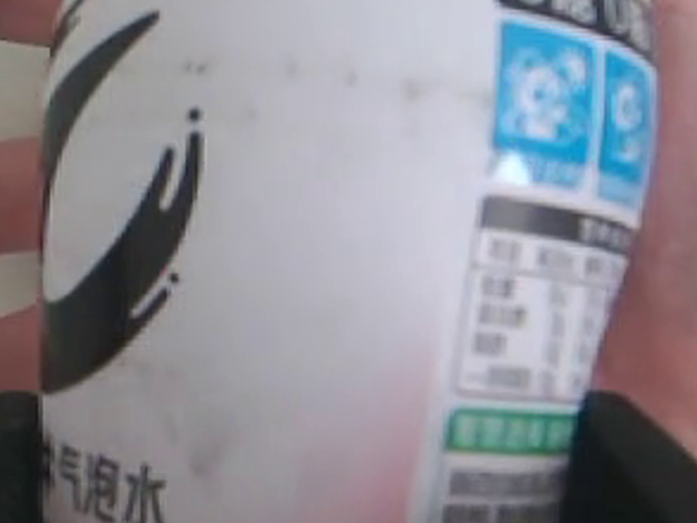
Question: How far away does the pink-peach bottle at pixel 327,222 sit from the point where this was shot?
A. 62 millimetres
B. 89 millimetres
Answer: B

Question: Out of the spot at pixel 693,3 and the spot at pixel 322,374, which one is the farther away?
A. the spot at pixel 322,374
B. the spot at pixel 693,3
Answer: B

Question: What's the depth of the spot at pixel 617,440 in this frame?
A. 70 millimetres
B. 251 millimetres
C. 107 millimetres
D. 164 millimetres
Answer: C

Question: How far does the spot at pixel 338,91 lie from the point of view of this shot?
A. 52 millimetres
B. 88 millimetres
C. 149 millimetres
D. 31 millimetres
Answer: B

